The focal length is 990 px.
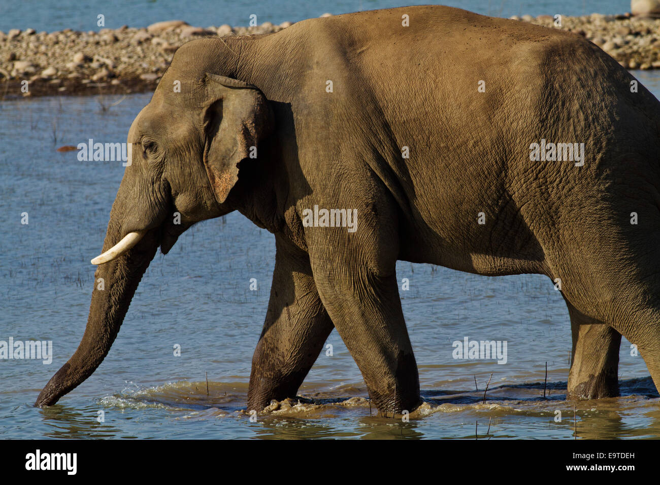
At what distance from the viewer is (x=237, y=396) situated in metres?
7.74

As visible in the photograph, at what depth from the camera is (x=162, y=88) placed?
6.50 m

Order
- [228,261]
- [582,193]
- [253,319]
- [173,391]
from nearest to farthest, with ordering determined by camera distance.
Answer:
[582,193] → [173,391] → [253,319] → [228,261]

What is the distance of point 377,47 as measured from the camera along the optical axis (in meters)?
6.15

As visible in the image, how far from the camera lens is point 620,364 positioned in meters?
8.12

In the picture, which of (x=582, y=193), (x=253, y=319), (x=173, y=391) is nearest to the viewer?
(x=582, y=193)

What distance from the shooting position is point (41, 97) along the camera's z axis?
21703 mm

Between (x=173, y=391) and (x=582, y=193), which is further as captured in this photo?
(x=173, y=391)

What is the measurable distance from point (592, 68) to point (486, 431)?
92.8 inches

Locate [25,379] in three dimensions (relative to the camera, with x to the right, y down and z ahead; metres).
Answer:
(-2.47, 1.11, 8.02)

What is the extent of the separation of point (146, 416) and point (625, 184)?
3653 millimetres

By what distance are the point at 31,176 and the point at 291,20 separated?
74.6ft

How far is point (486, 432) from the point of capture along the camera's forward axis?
631 cm

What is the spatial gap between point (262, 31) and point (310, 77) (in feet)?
75.0

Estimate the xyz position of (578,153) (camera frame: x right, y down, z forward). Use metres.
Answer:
(1.44, -0.51, 5.76)

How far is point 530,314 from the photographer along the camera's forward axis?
938cm

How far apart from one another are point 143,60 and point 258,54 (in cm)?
1880

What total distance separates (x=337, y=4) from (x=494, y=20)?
39288 mm

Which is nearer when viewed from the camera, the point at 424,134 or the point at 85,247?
the point at 424,134

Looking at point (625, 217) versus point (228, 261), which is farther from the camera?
point (228, 261)

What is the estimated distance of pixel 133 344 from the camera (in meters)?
8.95

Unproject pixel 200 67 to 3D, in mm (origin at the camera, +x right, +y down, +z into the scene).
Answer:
(-833, -1128, 6398)
